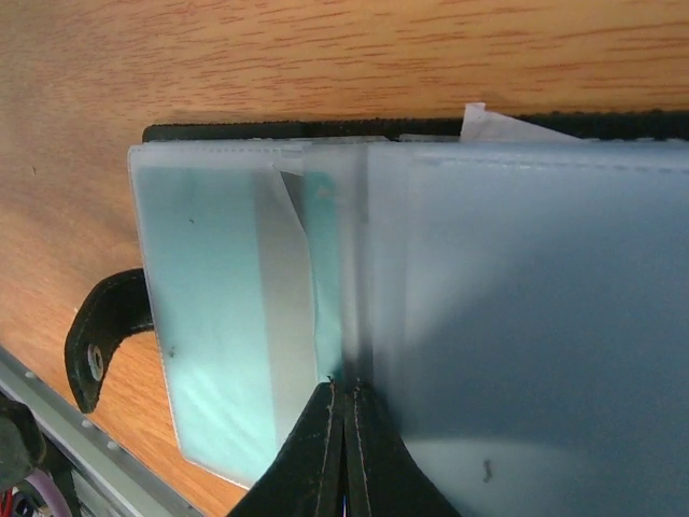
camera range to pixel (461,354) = 0.071 metres
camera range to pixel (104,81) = 0.126 metres
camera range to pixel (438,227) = 0.067 metres
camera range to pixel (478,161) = 0.061 metres
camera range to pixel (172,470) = 0.172 metres
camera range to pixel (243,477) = 0.118 metres
